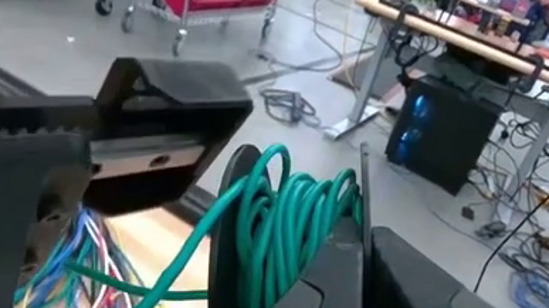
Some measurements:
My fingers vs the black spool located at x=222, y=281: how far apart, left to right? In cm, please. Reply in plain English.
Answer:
3 cm left to line up with the black spool located at x=222, y=281.
